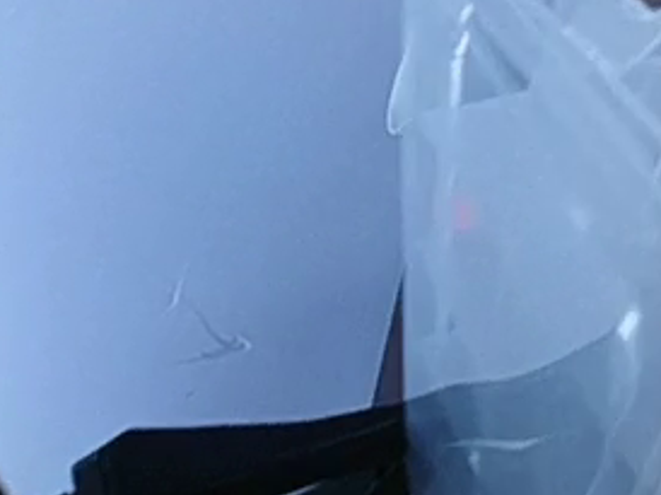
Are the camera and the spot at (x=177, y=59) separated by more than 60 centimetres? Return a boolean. True
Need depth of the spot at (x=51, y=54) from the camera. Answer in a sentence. From the lens, the spot at (x=51, y=54) is about 81.2 centimetres away.
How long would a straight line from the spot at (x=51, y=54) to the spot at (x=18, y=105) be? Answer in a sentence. Measured in 3D, the distance from the spot at (x=51, y=54) to the spot at (x=18, y=105) is 6.3 centimetres.
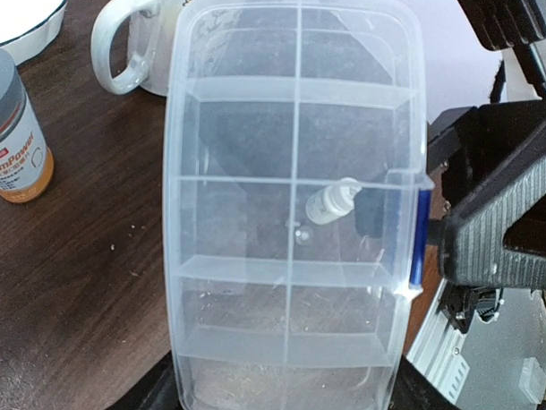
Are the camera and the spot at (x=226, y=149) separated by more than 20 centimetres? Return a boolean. False
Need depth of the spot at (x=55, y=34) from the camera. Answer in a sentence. From the lens, the spot at (x=55, y=34) is about 20.8 centimetres away.
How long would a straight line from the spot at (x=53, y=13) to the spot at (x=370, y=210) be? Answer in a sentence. Measured in 3D, the distance from the spot at (x=53, y=13) to the spot at (x=370, y=210) is 29.7 centimetres.
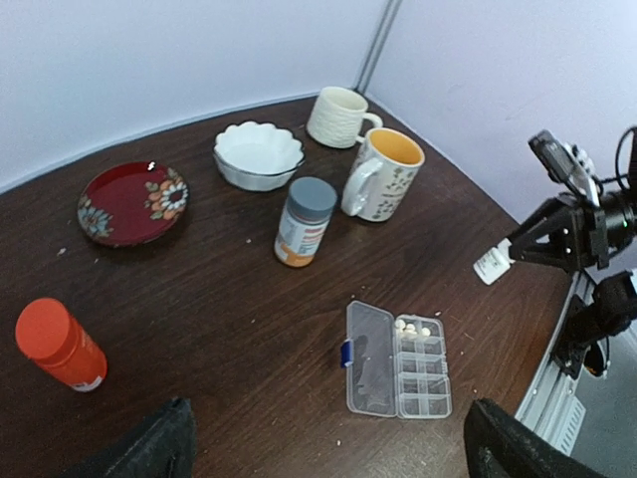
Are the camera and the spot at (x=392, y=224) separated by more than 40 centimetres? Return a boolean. True
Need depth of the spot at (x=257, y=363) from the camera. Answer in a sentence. From the lens, the spot at (x=257, y=363) is about 33.4 centimetres away.
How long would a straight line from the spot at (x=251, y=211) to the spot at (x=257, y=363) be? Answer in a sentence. Measured in 3D, the distance from the spot at (x=251, y=211) to the spot at (x=257, y=363) is 21.7 centimetres.
